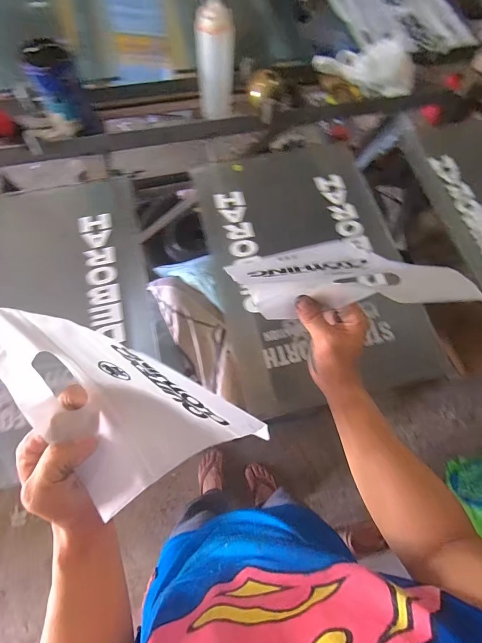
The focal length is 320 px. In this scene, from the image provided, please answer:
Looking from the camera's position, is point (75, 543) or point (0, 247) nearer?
point (75, 543)

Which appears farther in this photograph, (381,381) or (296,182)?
(381,381)

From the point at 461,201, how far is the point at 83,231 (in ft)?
2.837

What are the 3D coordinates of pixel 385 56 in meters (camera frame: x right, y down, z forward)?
(0.351, -0.644, 0.788)

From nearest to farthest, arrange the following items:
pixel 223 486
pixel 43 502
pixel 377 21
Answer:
pixel 43 502, pixel 377 21, pixel 223 486

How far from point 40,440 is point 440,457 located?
1646 millimetres

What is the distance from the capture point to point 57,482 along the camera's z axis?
0.244 m

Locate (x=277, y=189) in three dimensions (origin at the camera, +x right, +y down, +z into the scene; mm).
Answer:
(91, -331, 812)

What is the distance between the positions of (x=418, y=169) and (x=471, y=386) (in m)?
1.083

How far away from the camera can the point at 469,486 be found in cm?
123.3

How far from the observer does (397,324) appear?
1.547 metres

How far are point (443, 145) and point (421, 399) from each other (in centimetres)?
106.3

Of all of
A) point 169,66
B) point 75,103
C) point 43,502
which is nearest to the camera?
point 43,502

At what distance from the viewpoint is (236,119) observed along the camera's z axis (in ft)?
2.604

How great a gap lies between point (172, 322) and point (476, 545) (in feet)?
2.246

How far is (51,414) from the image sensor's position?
0.263m

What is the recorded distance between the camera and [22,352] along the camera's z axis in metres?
0.307

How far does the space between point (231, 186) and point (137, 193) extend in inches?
41.95

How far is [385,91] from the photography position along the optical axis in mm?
834

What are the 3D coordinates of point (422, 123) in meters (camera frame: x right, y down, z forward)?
(0.462, -0.503, 0.824)

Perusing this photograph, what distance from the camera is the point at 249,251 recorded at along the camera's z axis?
27.47 inches

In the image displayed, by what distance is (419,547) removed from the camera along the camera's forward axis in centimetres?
35.4
